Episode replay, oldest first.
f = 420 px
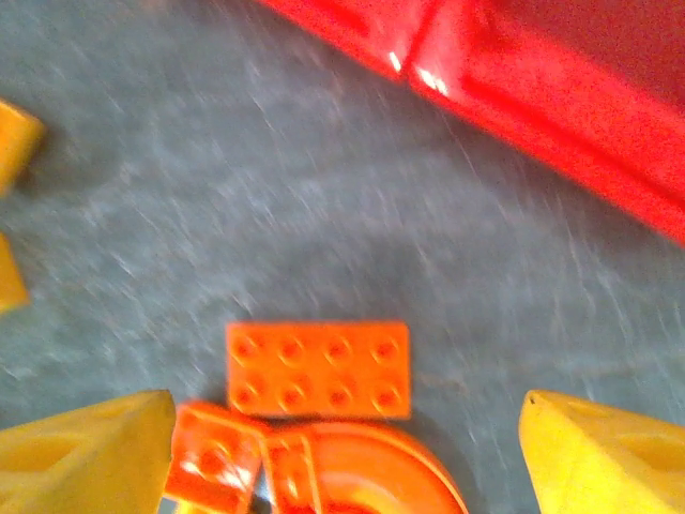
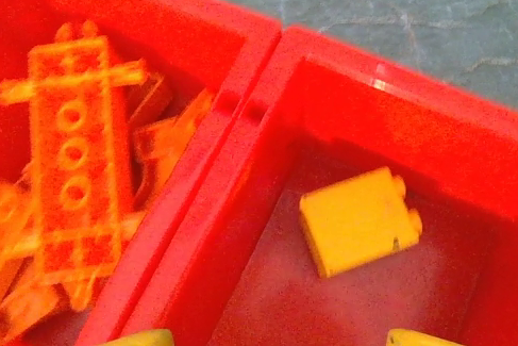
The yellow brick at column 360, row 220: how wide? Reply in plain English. The physical width of the yellow brick at column 360, row 220 comes out to 4.2 centimeters.
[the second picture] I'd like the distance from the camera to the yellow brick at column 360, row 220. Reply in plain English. Seen from the camera, the yellow brick at column 360, row 220 lies at a depth of 16.4 centimeters.
